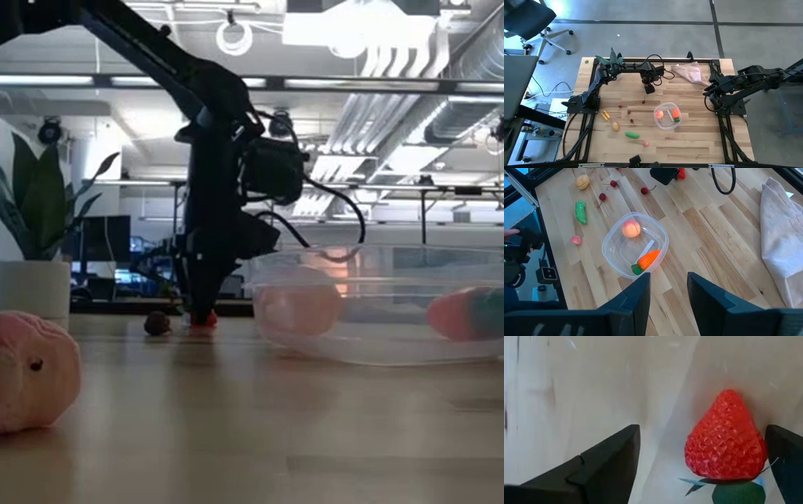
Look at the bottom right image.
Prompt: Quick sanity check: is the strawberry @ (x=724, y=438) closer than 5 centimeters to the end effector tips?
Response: yes

